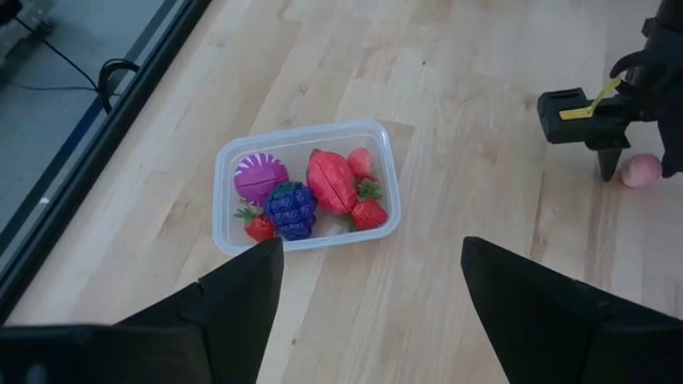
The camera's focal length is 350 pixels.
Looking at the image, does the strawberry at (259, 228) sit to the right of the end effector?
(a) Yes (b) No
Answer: (b)
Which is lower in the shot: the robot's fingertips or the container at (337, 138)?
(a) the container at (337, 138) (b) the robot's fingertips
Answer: (b)
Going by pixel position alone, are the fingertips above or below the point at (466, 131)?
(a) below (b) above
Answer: (a)
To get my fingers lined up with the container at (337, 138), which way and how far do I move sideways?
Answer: Left: 1.8 cm
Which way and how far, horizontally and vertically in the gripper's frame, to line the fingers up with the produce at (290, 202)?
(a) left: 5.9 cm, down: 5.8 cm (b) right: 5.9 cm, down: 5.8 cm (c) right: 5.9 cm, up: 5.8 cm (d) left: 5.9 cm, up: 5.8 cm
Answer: (a)
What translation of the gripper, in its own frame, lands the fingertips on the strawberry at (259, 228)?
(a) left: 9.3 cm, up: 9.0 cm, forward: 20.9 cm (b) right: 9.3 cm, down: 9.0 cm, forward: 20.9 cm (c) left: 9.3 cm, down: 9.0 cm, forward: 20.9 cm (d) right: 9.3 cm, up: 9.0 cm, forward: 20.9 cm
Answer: (c)
